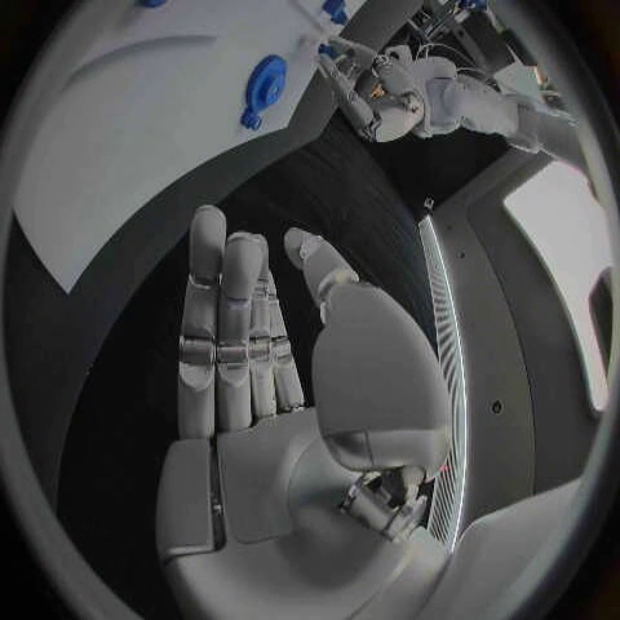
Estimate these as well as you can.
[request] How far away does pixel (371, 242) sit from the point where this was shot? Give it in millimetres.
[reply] 1223 millimetres
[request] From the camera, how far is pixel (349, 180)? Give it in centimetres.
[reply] 140.3 centimetres
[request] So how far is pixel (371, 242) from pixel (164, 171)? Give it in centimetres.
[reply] 131.6 centimetres
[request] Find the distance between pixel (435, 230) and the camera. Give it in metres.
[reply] 2.107 metres
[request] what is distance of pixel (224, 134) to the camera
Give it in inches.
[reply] 5.8 inches
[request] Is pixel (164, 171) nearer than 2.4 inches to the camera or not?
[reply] no
